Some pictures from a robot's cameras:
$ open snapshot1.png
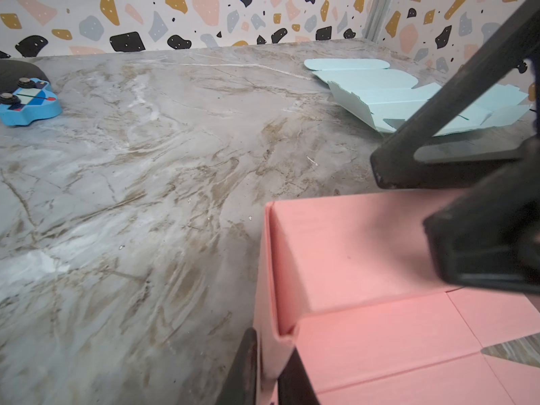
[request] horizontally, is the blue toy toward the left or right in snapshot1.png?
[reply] Left
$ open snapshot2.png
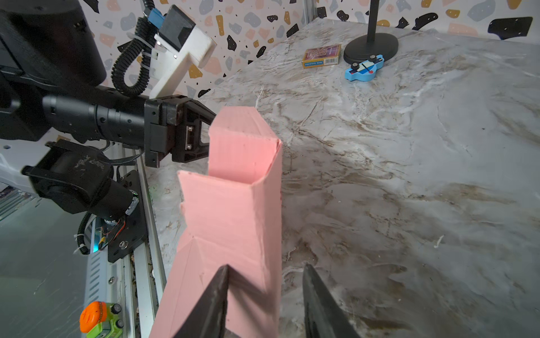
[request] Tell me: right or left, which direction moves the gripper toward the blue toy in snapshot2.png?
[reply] Right
